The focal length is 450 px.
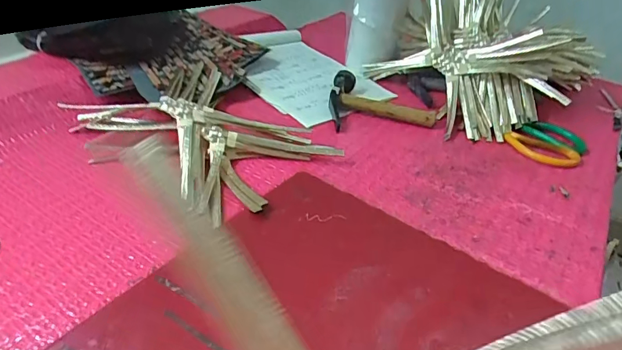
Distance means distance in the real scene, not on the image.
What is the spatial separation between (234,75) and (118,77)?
0.525 feet

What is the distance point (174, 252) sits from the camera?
406 millimetres

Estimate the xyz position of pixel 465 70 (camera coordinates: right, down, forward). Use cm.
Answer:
(22.4, -15.2, 65.1)

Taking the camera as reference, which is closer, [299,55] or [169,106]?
[169,106]

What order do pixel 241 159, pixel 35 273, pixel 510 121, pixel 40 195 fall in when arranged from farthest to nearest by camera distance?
pixel 510 121, pixel 241 159, pixel 40 195, pixel 35 273

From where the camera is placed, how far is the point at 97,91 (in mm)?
601

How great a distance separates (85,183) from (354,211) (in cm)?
29.1

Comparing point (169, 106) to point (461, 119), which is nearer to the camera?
point (169, 106)

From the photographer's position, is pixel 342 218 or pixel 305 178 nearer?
pixel 342 218

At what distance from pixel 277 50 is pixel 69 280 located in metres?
0.527

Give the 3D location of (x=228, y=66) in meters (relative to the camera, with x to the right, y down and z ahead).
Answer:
(-0.125, -0.165, 0.678)

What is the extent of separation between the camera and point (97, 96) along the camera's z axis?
59.6 centimetres

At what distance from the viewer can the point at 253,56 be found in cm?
73.2

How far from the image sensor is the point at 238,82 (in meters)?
0.662

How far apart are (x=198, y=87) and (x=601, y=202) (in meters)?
0.538

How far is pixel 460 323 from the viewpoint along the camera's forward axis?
36.5 centimetres

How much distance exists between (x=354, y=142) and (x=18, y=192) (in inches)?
15.08

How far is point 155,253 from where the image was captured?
16.01 inches

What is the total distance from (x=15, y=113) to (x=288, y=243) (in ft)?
1.278

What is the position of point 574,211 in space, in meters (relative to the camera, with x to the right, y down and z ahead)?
(0.300, 0.042, 0.510)

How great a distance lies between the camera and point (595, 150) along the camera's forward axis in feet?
2.036

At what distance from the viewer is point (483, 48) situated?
2.129 ft

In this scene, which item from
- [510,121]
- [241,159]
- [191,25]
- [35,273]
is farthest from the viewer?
[191,25]
